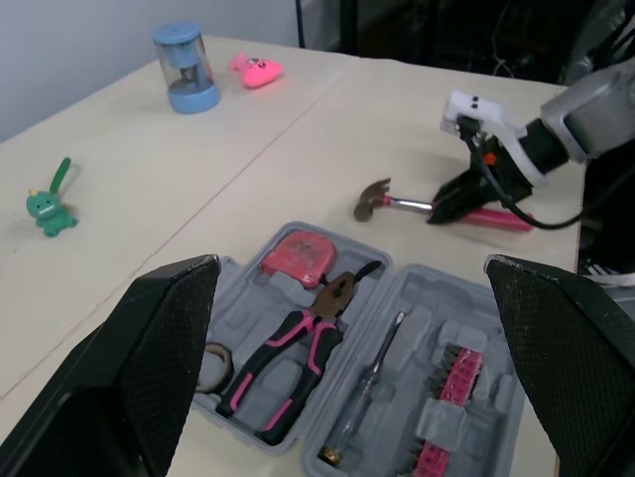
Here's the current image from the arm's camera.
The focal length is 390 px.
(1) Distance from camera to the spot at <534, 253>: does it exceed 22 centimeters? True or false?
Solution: true
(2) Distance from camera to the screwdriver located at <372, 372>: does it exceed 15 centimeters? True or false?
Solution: true
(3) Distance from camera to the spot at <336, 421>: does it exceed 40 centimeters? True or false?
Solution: false
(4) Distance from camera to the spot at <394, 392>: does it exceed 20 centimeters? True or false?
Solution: true
